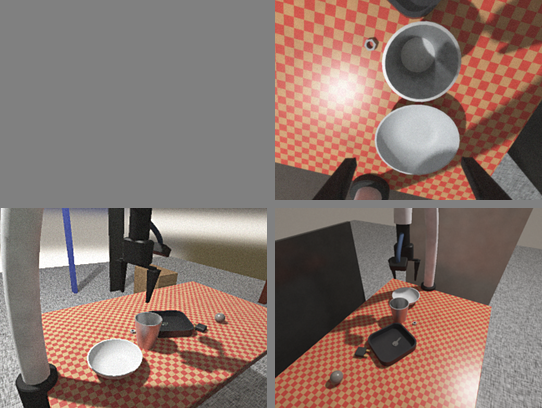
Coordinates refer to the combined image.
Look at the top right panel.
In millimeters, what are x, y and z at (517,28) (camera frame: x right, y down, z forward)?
(157, -104, 256)

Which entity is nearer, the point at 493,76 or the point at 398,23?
the point at 398,23

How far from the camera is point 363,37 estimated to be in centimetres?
26.1

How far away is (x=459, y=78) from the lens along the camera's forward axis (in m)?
0.28

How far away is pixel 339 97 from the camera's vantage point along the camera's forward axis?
29.7 cm

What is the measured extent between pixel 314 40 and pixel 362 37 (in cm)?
7.7

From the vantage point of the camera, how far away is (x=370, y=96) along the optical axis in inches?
11.63

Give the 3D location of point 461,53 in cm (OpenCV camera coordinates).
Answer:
(8.3, -7.2, 26.9)

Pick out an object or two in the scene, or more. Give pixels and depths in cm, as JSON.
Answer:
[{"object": "bowl", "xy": [417, 139], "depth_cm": 32.2}, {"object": "nut", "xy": [367, 46], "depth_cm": 26.0}, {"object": "cup", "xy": [421, 61], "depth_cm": 26.9}]

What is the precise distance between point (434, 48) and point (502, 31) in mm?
101

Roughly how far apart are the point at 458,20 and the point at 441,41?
7.1 centimetres

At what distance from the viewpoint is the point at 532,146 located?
24.33 inches

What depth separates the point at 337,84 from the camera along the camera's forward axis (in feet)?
0.94

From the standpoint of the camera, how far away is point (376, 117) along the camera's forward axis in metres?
0.31

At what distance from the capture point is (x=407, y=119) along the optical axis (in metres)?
0.31

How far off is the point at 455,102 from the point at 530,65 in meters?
0.13
